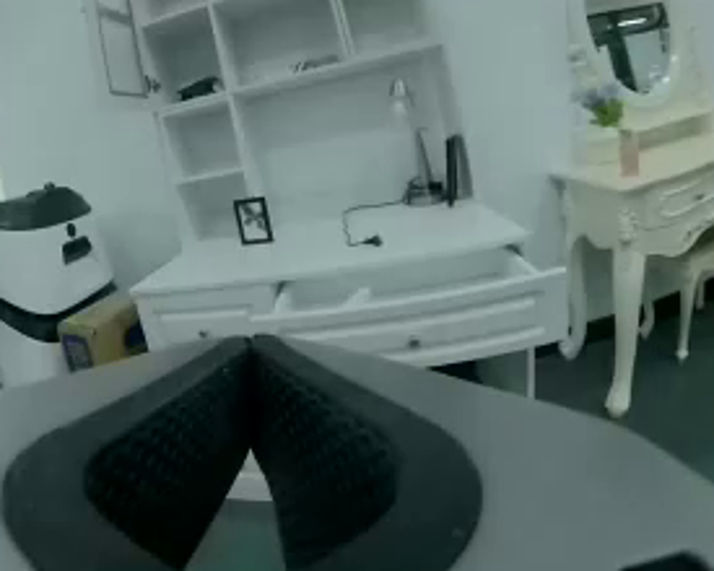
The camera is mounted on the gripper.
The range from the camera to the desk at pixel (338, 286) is 37.3 in.
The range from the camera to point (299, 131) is 53.0 in.
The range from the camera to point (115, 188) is 56.8 in.
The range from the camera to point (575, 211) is 55.0 in.
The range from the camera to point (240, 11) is 42.8 in.
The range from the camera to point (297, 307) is 38.4 in.
